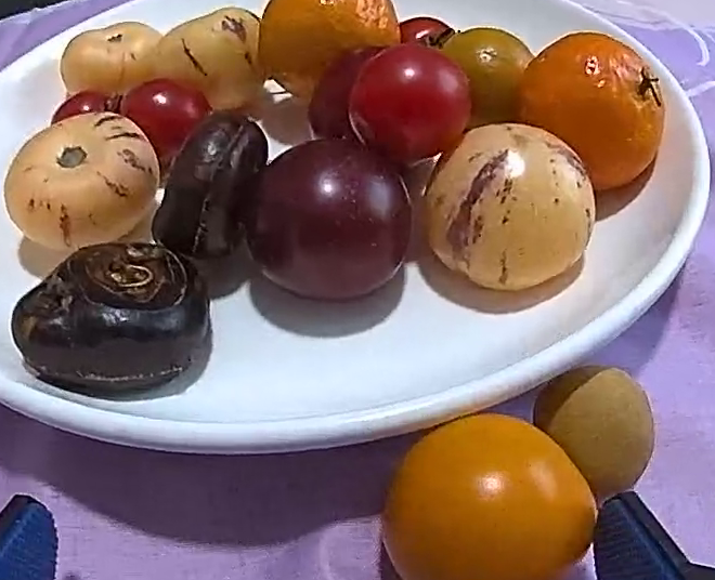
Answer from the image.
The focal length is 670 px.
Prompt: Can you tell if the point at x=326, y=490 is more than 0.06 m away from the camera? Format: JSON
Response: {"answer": true}

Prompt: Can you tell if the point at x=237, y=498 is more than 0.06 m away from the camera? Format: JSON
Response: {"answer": true}

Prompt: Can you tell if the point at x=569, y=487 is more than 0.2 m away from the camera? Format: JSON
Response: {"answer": false}

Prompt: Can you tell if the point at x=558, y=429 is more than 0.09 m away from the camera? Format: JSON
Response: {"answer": true}

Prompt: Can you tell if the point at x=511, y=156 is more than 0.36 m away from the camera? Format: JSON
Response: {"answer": false}

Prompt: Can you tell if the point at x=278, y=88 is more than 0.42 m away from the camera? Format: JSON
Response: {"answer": false}

